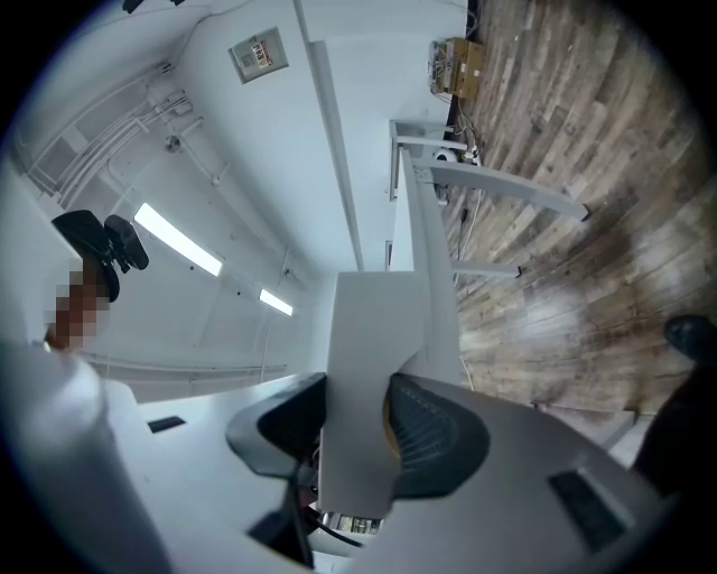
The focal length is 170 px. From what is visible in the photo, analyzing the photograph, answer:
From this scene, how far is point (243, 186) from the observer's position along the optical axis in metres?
2.123

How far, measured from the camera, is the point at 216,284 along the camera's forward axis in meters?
2.260

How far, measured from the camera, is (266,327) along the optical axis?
3557 mm

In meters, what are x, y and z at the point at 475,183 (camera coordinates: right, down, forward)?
(0.326, -0.303, 0.377)

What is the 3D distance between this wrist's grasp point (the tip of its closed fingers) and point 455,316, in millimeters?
199

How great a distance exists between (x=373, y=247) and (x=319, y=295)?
2.236 metres

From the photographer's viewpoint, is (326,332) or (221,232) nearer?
(221,232)

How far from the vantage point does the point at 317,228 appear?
310.4 centimetres

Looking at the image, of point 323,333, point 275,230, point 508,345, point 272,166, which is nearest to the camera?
point 508,345

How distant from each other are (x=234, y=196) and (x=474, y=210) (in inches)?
125.43

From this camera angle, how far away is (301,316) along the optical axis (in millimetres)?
4741

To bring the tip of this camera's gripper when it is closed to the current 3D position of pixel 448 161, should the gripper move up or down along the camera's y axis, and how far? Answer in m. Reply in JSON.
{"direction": "up", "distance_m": 0.410}

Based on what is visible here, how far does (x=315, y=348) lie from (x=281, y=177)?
399.6 cm

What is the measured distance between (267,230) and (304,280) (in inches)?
79.93

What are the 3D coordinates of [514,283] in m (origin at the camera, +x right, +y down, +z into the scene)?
(0.919, -0.042, 0.801)

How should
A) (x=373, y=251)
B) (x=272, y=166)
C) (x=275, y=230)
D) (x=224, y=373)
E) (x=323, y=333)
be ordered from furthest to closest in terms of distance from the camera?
(x=323, y=333)
(x=373, y=251)
(x=275, y=230)
(x=224, y=373)
(x=272, y=166)

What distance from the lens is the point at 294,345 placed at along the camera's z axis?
14.637ft

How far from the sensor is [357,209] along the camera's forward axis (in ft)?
8.912

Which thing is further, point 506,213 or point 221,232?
point 221,232

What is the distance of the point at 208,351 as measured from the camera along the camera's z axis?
2.095 m

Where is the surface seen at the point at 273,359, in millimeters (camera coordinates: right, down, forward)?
(-2170, 1733, 3796)

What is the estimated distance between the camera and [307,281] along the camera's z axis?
16.587ft

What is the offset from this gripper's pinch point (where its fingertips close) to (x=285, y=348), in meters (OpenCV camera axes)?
(-2.065, 1.540, 4.182)

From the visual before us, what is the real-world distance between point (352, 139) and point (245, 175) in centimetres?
164.3

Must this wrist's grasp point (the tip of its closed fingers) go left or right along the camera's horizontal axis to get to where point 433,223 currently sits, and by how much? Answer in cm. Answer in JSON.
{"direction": "right", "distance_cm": 14.8}

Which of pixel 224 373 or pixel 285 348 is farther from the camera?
pixel 285 348

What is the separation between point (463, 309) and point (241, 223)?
3441 millimetres
